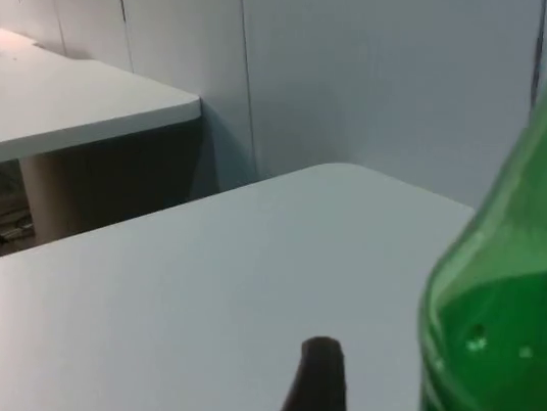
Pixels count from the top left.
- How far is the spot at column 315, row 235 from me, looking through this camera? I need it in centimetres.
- 47.3 centimetres
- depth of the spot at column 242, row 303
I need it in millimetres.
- 391 millimetres
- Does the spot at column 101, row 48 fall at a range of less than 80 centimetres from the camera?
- no
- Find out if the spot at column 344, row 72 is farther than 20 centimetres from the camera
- yes
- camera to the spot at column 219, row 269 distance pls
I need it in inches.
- 17.1 inches
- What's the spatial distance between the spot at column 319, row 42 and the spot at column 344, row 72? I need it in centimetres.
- 4.3 centimetres
